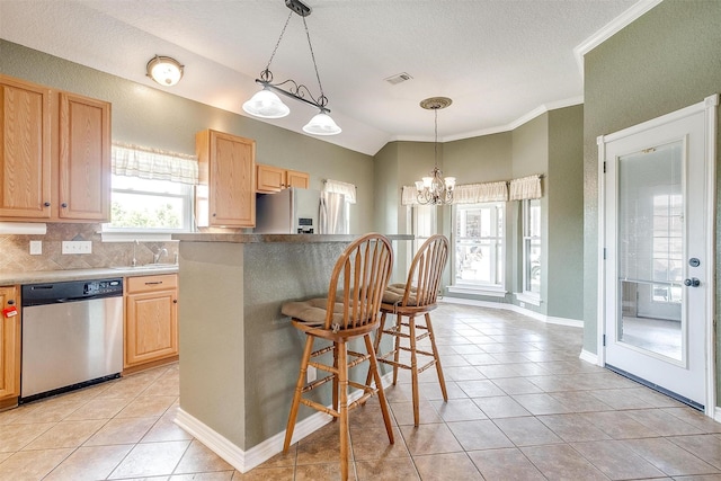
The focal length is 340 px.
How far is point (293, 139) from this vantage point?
4938 mm

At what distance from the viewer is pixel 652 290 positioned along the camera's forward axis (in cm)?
268

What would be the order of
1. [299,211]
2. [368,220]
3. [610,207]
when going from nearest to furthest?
[610,207], [299,211], [368,220]

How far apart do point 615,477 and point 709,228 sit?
176 cm

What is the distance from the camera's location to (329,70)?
3736 millimetres

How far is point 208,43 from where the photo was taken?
3.17 metres

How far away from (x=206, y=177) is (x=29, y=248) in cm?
159

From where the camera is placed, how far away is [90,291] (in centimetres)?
265

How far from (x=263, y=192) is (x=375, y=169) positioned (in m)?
2.73

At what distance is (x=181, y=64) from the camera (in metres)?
3.33

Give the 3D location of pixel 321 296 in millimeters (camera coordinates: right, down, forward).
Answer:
(-247, 358, 2154)

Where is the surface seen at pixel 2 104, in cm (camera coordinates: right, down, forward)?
(-256, -98, 243)

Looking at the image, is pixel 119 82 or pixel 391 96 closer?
pixel 119 82

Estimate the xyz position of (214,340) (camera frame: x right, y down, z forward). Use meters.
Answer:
(-0.81, 0.55, 1.87)

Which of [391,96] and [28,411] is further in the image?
[391,96]

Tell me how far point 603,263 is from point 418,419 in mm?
2281

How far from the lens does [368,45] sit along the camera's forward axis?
10.7 ft

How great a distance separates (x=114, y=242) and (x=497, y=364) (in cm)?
382

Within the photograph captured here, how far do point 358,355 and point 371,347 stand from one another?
0.09 meters

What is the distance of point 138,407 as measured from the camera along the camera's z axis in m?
2.36

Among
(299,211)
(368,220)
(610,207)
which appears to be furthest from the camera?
(368,220)

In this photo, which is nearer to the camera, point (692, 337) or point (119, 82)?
point (692, 337)

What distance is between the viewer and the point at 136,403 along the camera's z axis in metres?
2.41
